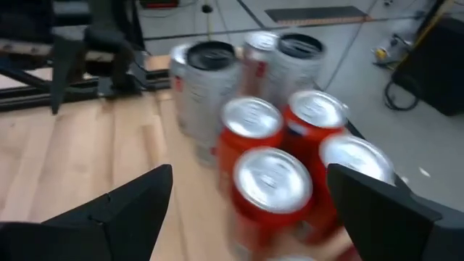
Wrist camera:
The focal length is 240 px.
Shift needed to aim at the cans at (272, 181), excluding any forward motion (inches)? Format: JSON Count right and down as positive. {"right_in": 0.8, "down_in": 1.6}
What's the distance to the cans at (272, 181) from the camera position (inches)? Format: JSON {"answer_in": 6.9}
